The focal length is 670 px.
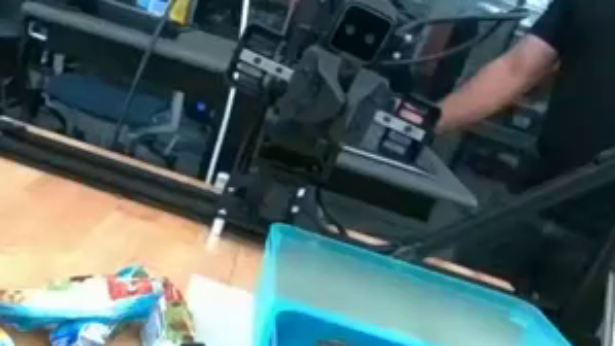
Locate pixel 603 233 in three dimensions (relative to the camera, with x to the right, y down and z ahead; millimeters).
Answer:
(338, 75, 842)

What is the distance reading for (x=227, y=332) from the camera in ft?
1.801

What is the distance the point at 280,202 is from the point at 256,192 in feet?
0.102

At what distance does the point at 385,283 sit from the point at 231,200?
0.844 ft

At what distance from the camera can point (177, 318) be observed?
1.530 ft

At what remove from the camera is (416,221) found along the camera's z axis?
116.1 cm

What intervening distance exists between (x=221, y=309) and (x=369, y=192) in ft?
1.901

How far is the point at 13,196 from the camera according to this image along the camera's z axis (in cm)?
66.3

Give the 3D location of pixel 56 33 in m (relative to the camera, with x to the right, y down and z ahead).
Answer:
(-0.422, -0.235, 1.096)

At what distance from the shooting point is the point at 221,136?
104.2cm

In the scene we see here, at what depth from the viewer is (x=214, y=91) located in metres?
1.106

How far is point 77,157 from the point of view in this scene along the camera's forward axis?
82.2 cm

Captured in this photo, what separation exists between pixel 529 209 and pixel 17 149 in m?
0.600

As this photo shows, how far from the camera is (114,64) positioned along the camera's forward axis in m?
1.105

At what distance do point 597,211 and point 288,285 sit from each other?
46.7cm

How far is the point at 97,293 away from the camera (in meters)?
0.448

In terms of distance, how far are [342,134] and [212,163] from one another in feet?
1.462

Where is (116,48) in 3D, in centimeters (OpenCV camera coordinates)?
(-31.9, -20.6, 109.5)
